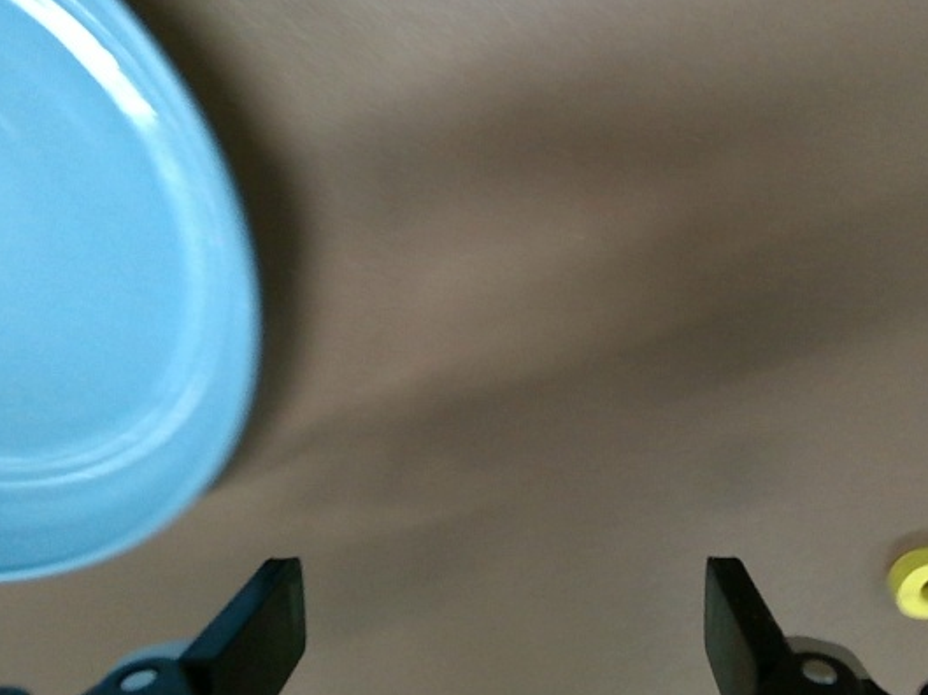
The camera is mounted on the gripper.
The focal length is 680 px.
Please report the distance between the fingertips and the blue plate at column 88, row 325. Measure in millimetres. Roughly 134 millimeters.
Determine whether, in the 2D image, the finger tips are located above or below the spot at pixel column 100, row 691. Above.
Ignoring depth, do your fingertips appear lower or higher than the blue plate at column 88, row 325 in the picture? Lower.
